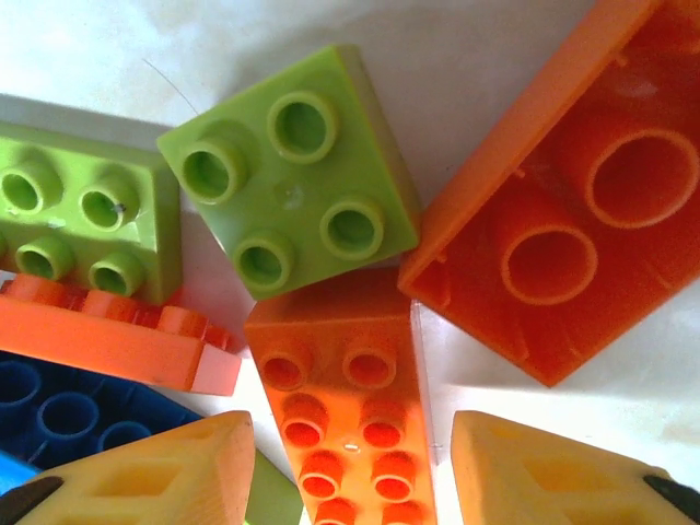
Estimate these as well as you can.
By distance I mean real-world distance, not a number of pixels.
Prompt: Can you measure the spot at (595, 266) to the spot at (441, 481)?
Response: about 8.7 centimetres

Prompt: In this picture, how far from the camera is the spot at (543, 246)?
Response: about 6.7 centimetres

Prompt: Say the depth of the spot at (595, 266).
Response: about 6.0 centimetres

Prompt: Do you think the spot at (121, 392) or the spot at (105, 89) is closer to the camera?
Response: the spot at (105, 89)

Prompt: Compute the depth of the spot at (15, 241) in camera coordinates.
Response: about 8.9 centimetres

